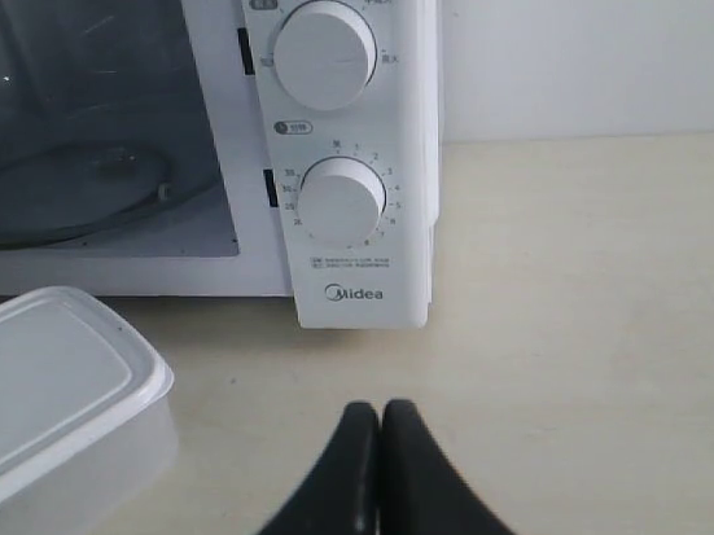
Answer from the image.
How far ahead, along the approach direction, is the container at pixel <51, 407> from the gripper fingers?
Approx. 16.7 centimetres.
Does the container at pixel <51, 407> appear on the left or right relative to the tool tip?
Left.
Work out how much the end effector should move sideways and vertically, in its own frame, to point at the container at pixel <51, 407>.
Left: 15.6 centimetres, then down: 9.4 centimetres.
